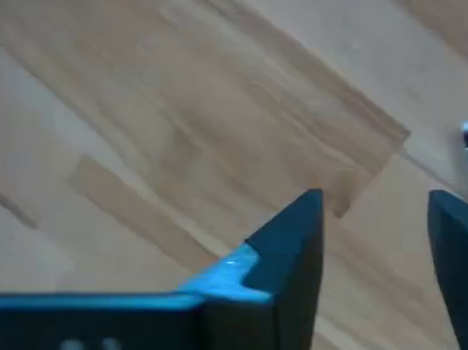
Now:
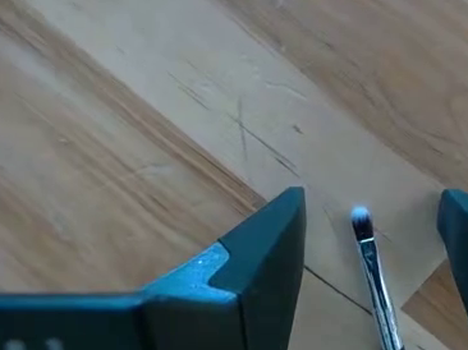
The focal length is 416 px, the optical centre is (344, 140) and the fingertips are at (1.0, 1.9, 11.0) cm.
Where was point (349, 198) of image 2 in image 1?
[457, 115]
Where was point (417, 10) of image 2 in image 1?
out of view
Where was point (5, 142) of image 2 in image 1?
[209, 86]
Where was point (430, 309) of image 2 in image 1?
out of view
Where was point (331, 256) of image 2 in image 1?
[444, 162]
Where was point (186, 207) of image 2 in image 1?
[339, 128]
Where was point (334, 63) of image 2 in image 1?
[449, 18]
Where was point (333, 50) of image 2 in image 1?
[448, 9]
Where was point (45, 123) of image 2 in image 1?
[238, 72]
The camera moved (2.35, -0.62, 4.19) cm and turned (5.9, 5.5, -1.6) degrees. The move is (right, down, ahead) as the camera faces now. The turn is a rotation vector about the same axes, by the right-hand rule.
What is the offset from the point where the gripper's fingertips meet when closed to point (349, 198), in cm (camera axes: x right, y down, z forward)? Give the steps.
Match in image 1: (457, 115)
Lens distortion: small
With the camera's turn undone = (457, 115) rotated by (-5.9, -5.5, 1.6) degrees = (415, 161)
Disparity in x = 415 - 349 = 66 px
Pixels from centre = 415 - 344 = 71 px
Depth = (focal length * move right - pixels from centre * move ahead) / disparity = (416 * 2.35 - 71 * 4.19) / 66 = (977.6 - 297.49) / 66 = 680.11 / 66 = 10.3 cm
Right of the camera = (x - centre x) * depth / focal length = (349 - 344) * 10.3 / 416 = 0.1 cm
Down from the camera = (y - centre y) * depth / focal length = (198 - 140) * 10.3 / 416 = 1.4 cm
From the fingertips = (right, down, depth) - fingertips = (0.1, 1.4, 10.3) - (1.0, 1.9, 11.0) = (-0.9, -0.5, -0.7) cm
Between the fingers? yes
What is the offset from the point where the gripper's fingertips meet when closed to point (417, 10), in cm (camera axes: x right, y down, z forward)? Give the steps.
Match in image 1: out of view, so can't triangulate
Estimated depth ~ 9.1 cm
Right of the camera = (x - centre x) * depth / focal length = (417 - 344) * 9.1 / 416 = 1.6 cm
Down from the camera = (y - centre y) * depth / focal length = (10 - 140) * 9.1 / 416 = -2.8 cm
From the fingertips = (right, down, depth) - fingertips = (1.6, -2.8, 9.1) - (1.0, 1.9, 11.0) = (0.6, -4.7, -1.9) cm
Between the fingers? no
